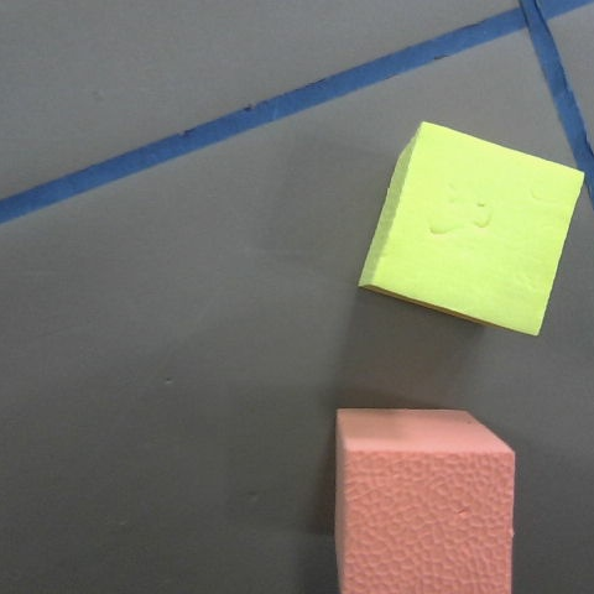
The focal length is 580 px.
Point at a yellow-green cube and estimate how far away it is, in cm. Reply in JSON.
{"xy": [477, 213], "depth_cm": 19.9}
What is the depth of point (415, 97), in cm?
25.5
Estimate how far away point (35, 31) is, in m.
0.249
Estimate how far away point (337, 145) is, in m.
0.255
